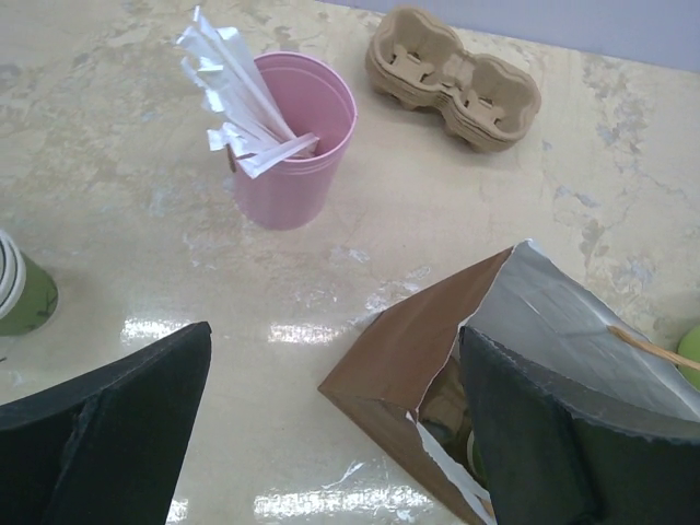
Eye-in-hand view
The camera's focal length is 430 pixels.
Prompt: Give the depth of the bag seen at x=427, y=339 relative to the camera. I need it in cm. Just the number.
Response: 24.3

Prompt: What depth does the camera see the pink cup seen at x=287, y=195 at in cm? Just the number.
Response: 38.8

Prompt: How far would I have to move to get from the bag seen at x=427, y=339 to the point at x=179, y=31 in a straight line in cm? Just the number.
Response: 49.4

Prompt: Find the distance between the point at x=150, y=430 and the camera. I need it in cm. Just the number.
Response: 10.4

